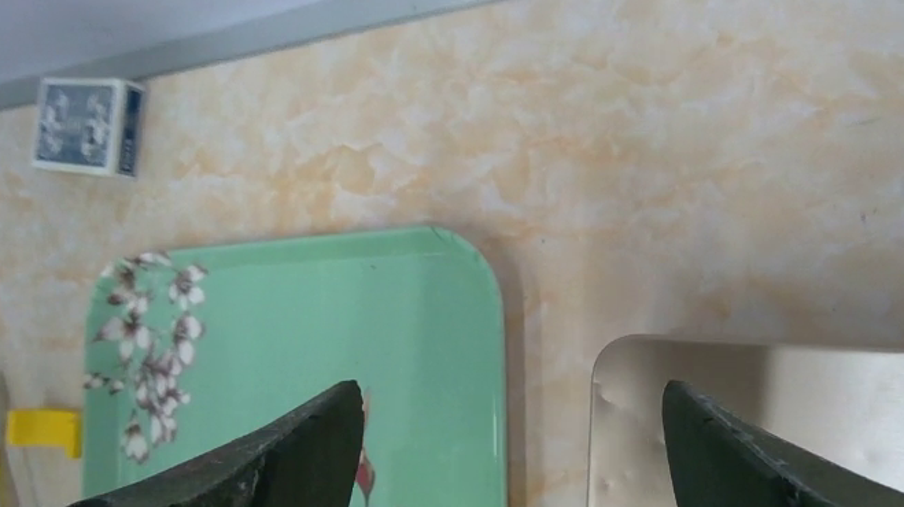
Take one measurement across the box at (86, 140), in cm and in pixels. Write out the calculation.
Physical span ≈ 6.4 cm
Edges: (83, 173), (93, 79)
Span in pixels = √((93 - 83)² + (173 - 79)²) = 95 px
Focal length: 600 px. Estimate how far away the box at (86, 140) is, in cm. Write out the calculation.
Distance = focal length × physical span / span in pixels = 600 × 6.4 / 95 = 40.4 cm
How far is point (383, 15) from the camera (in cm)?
33.3
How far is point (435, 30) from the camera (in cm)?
31.8
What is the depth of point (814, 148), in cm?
24.5
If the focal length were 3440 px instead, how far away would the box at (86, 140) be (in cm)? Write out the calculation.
Distance = focal length × physical span / span in pixels = 3440 × 6.4 / 95 = 231.7 cm
